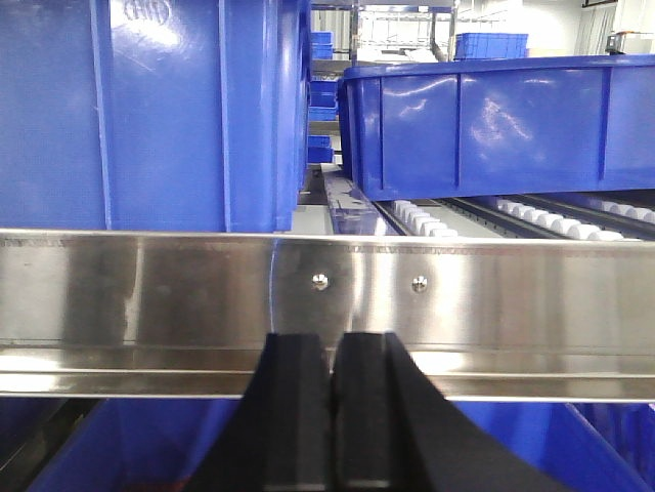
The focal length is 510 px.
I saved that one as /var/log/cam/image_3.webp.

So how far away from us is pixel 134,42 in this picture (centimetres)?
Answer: 27.3 cm
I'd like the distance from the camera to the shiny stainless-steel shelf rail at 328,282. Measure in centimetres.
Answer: 28.6 cm
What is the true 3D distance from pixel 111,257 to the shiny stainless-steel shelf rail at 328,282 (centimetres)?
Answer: 11.9 cm
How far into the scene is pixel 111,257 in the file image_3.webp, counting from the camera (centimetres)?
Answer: 27.6 cm
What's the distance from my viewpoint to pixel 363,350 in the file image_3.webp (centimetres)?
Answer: 10.4 cm
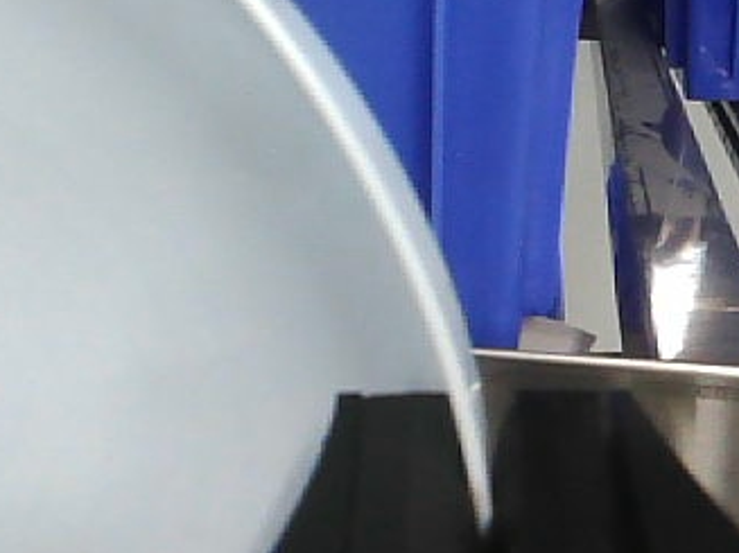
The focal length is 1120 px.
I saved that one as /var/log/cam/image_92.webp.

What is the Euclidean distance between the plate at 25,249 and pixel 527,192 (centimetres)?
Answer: 19.3 cm
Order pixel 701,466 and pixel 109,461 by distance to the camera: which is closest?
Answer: pixel 109,461
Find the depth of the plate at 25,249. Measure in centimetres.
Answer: 14.7 cm
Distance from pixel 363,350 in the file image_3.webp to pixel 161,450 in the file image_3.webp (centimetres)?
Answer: 84.8 cm
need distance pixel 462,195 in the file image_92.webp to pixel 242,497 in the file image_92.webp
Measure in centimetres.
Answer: 17.8 cm
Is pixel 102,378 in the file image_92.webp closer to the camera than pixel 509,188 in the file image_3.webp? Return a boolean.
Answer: true
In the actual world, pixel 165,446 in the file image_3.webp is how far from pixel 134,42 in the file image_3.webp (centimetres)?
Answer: 73.6 cm
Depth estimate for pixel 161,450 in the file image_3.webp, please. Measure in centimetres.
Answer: 82.9 cm
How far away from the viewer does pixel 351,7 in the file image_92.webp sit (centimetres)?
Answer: 28.8 cm
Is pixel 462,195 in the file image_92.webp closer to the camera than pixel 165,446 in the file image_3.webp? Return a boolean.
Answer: true
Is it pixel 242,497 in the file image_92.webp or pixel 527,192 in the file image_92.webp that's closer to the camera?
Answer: pixel 242,497 in the file image_92.webp
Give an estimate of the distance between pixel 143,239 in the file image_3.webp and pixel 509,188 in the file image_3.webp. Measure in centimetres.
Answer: 55.2 cm
